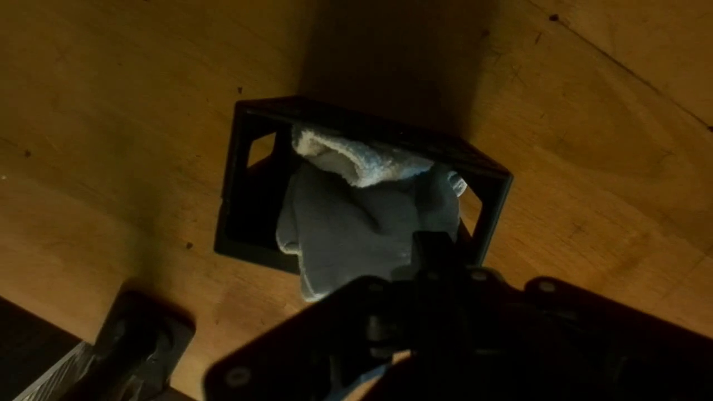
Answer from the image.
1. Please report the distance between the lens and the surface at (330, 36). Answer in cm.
about 29.9 cm
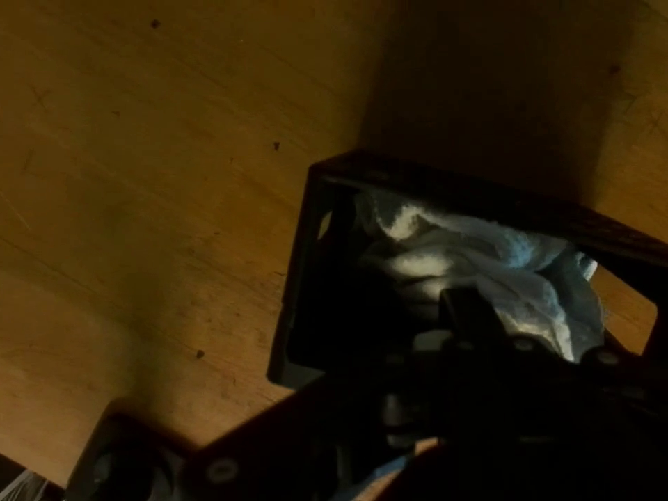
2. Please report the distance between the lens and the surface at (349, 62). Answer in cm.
about 27.9 cm
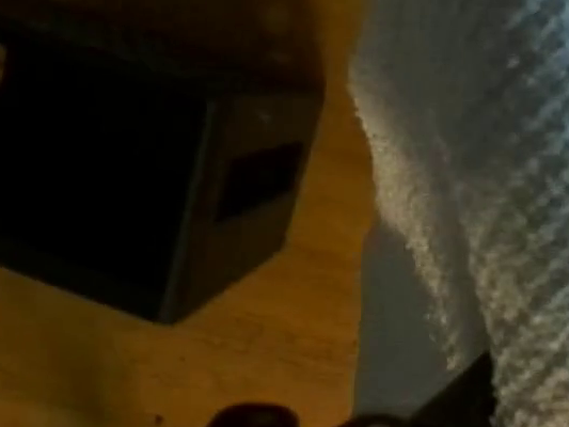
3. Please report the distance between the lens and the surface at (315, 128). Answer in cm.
about 37.3 cm
